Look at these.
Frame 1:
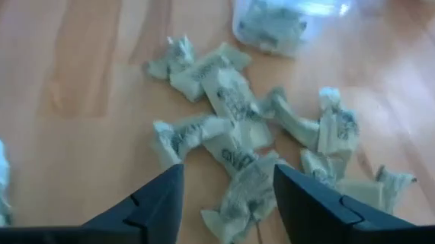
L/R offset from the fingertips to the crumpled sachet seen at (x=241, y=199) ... 0.6 centimeters to the right
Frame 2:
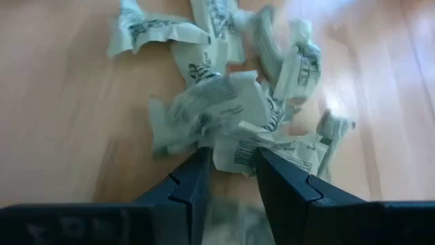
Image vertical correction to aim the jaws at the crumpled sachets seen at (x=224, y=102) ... Up
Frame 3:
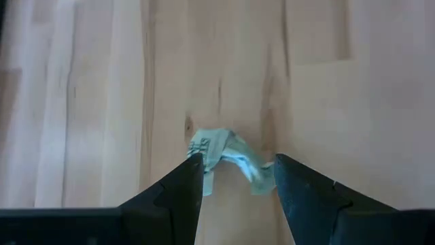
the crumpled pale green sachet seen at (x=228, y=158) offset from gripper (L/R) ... 0.4 centimeters to the left
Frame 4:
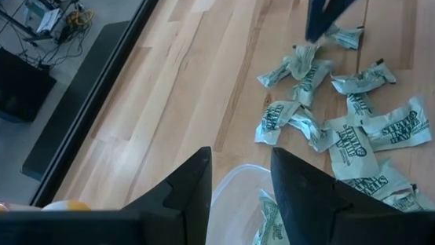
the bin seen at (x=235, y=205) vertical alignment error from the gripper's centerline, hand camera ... 10.9 centimeters down
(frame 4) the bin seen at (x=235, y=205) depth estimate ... 24.1 centimeters
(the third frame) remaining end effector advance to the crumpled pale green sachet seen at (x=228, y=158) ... 5.0 centimeters
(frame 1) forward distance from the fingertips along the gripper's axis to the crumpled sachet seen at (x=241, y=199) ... 1.6 centimeters
